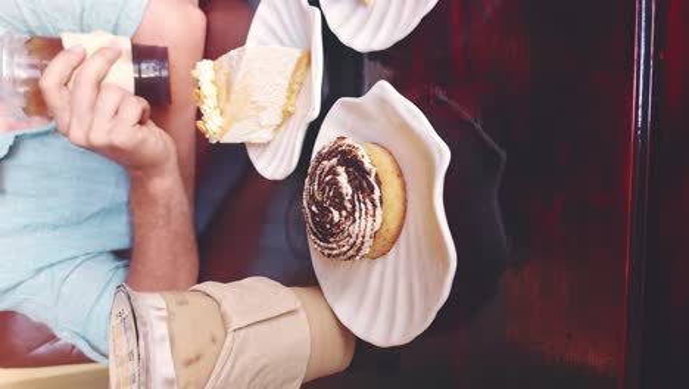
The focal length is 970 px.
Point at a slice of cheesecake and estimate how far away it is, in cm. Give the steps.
Position in the image: (249, 92)
Endpoints: (198, 125), (309, 55)
Span in the image = sqrt((309 - 198)^2 + (125 - 55)^2) = 131 px
Physical span: about 10.0 cm
Distance from the camera = focal length * physical span / span in the image = 970 * 10.0 / 131 = 74.0 cm
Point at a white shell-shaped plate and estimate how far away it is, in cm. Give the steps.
Position in the image: (421, 237)
Endpoints: (392, 87), (392, 344)
Span in the image = 344 - 87 = 257 px
Physical span: about 16.3 cm
Distance from the camera = focal length * physical span / span in the image = 970 * 16.3 / 257 = 61.5 cm
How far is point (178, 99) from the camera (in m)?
0.840
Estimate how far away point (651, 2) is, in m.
0.520
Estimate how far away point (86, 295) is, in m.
0.791
